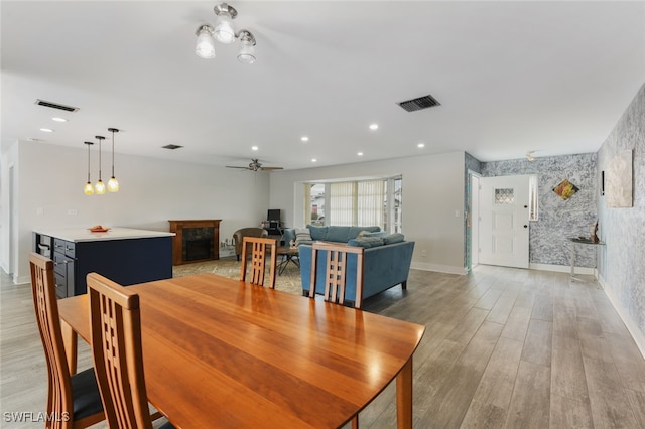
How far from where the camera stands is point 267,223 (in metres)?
8.61

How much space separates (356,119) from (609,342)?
11.4 feet

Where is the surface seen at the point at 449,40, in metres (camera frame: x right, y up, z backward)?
(0.87, 1.18, -2.00)

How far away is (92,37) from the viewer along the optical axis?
1990 millimetres

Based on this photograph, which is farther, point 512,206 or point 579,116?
point 512,206

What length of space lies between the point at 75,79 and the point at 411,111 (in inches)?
130

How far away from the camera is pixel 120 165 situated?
6027 millimetres

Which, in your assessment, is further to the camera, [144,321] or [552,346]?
[552,346]

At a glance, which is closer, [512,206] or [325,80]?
[325,80]

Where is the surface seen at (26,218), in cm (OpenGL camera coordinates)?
(-493, -6, -492)

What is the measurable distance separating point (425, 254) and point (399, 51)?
4788 millimetres

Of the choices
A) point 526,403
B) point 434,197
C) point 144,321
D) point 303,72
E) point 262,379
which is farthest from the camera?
point 434,197

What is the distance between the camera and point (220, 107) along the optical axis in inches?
131

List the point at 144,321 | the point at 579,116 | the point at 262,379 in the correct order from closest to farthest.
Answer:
1. the point at 262,379
2. the point at 144,321
3. the point at 579,116

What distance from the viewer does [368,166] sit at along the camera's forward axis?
7.05 meters

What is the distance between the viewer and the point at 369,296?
381cm

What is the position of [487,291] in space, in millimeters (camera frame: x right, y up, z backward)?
(2539, -1188, -4551)

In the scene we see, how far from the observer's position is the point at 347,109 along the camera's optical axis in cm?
337

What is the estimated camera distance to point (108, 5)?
1.68 metres

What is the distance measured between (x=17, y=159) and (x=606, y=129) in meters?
9.07

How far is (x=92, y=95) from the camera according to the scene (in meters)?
2.97

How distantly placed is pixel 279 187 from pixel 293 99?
235 inches

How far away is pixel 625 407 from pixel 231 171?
7.96 meters
